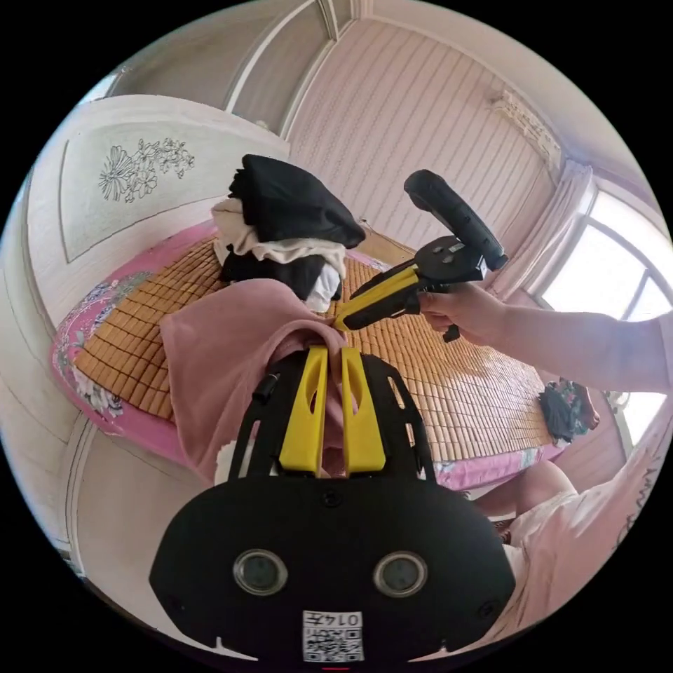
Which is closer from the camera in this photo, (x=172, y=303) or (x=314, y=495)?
(x=314, y=495)

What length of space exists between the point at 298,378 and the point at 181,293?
0.424 metres

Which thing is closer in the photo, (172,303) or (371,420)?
(371,420)

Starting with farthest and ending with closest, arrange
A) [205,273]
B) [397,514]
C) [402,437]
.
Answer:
[205,273] > [402,437] > [397,514]

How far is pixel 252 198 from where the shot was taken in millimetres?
252

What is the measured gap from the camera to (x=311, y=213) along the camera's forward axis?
0.274 metres

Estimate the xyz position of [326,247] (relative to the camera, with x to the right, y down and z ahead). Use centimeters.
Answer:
(-2.6, -18.1, 34.2)

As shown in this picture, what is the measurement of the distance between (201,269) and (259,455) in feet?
1.733

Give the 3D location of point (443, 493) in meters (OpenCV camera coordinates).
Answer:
(0.032, 0.046, 0.045)

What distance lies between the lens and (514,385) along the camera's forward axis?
63.8 centimetres

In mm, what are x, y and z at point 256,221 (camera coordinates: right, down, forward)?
(-134, -198, 266)

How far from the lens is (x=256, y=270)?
323 mm

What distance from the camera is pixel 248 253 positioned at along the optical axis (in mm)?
311

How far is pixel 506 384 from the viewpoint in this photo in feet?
1.997

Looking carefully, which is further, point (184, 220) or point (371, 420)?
point (184, 220)

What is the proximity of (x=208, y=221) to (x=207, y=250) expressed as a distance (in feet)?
0.983

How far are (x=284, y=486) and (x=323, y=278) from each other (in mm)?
364

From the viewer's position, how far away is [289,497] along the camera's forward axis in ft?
0.148

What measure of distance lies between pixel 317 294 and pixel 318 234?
115 mm

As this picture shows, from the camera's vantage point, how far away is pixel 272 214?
257mm

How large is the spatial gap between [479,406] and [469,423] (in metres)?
0.089

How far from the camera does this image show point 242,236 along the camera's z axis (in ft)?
0.949

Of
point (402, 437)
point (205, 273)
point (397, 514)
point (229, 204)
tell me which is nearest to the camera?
point (397, 514)
